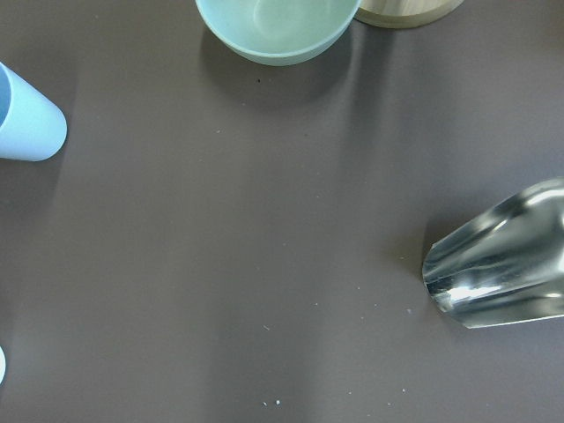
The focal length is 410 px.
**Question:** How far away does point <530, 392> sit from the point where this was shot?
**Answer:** 32cm or so.

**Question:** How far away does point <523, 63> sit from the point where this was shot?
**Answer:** 34cm or so.

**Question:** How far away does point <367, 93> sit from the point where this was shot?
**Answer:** 35cm or so.

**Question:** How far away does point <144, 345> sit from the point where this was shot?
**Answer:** 35cm or so.

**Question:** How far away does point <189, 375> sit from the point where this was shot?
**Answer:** 35cm or so.

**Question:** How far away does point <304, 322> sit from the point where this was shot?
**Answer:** 34cm or so.

